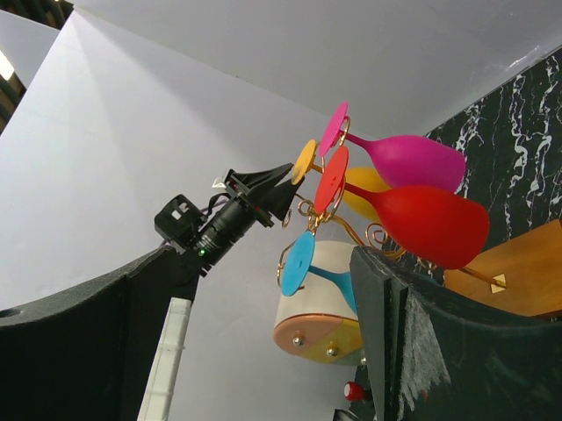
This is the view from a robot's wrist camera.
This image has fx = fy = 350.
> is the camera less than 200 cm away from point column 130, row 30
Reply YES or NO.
YES
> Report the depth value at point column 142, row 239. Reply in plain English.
Point column 142, row 239 appears at a camera distance of 78.5 cm.
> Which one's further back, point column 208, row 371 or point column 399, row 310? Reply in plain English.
Comparing point column 208, row 371 with point column 399, row 310, the object at greater depth is point column 208, row 371.
